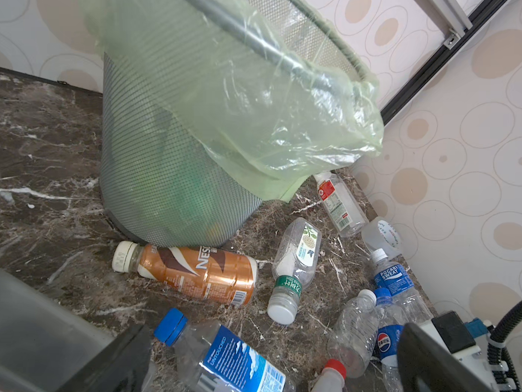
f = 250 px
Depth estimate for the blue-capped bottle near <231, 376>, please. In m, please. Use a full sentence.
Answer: The estimated depth of the blue-capped bottle near <231, 376> from the camera is 0.244 m.
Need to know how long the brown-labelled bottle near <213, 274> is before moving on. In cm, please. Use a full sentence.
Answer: The physical length of the brown-labelled bottle near <213, 274> comes to roughly 16.3 cm.
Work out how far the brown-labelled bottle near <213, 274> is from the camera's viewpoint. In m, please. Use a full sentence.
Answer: The distance from the camera to the brown-labelled bottle near <213, 274> is 0.295 m.
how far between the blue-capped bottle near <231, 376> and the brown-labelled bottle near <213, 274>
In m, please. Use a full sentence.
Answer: Measured in 3D, the distance from the blue-capped bottle near <231, 376> to the brown-labelled bottle near <213, 274> is 0.097 m.
